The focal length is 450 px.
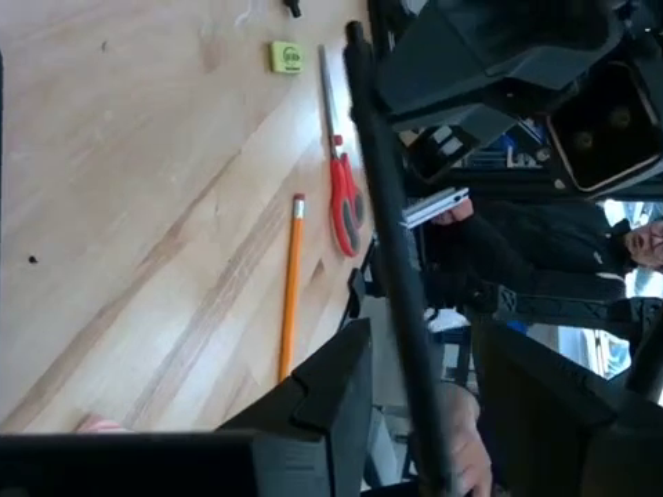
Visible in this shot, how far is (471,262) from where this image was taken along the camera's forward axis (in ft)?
2.530

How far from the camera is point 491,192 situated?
0.577 metres

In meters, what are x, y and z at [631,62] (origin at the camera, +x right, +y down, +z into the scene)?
(0.117, -0.072, 0.162)

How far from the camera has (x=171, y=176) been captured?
0.735ft

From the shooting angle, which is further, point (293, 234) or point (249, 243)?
point (293, 234)

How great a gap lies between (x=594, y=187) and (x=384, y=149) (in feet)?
0.364

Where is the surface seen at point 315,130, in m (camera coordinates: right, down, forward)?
(-0.012, -0.098, 0.374)

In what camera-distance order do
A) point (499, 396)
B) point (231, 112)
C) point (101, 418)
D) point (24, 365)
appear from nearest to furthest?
point (499, 396), point (24, 365), point (101, 418), point (231, 112)

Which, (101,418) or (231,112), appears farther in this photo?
(231,112)

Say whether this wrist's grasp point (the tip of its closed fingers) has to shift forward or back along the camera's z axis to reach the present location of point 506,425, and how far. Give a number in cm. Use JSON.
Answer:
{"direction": "back", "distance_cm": 2.7}

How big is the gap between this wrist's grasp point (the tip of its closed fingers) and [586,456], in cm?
5.5

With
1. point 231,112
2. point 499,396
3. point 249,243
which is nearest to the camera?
point 499,396

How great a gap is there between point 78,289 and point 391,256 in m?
0.127

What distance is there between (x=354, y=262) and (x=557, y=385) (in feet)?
1.390

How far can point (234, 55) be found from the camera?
0.263 metres

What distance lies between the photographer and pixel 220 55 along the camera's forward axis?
0.252 m

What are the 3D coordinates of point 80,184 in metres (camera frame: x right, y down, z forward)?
(-0.094, -0.024, 0.179)

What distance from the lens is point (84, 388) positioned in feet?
0.609

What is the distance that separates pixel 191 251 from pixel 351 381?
0.184 metres

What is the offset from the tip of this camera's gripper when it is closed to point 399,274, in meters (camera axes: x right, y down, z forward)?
(-0.003, -0.013, 0.015)

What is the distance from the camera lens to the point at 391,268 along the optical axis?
4.88 inches

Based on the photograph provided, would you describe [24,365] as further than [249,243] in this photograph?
No

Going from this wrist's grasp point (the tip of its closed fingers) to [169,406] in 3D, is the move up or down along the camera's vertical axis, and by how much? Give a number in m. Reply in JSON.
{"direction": "down", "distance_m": 0.059}

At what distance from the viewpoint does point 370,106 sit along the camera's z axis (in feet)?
0.433

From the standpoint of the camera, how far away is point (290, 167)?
1.104 feet

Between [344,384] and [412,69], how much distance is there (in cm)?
10.0

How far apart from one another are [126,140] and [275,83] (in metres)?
0.137
